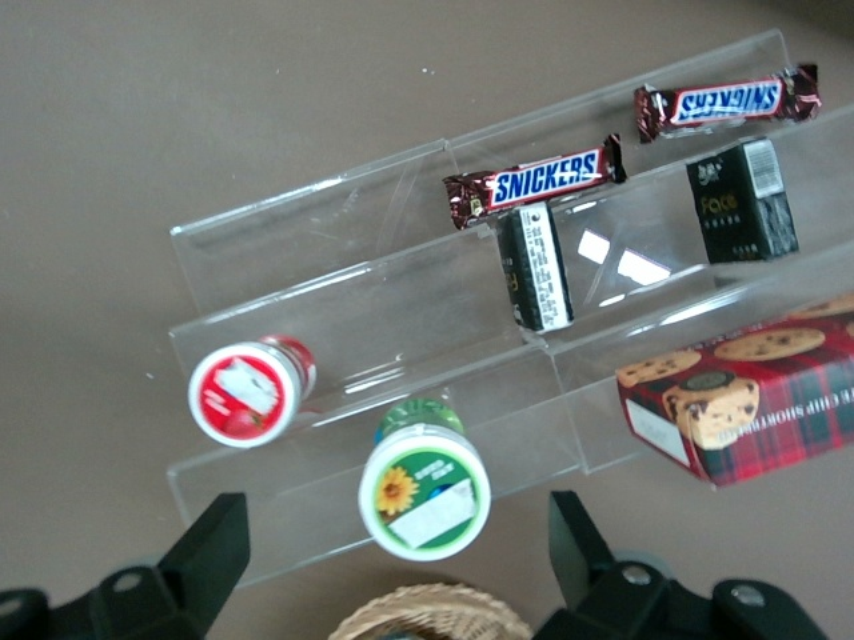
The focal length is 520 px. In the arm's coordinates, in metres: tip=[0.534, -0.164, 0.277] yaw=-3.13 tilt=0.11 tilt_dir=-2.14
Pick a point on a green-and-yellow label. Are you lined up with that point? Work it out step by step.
Green-and-yellow label: pixel (423, 487)
Going straight down, the gripper lands at: (402, 444)
Gap right in the picture: about 0.009 m
Gap up in the picture: about -0.018 m
Picture right, in the arm's axes = (cos(yaw), sin(yaw)) = (cos(-3.13), sin(-3.13)) = (-1.000, -0.012)
Picture up, in the arm's axes = (-sin(yaw), cos(yaw)) = (0.012, -1.000)
Move = gap right * picture right + gap up * picture up = 0.009 * (-1.000, -0.012) + (-0.018) * (0.012, -1.000) = (-0.009, 0.018) m
Goal = tip + move = (0.534, -0.164) + (-0.009, 0.018) = (0.525, -0.146) m
Length of the move = sqrt((-0.009)^2 + 0.018^2) = 0.02012 m
Lined up (within 0.02 m)? 0.02012 >= 0.02, so no
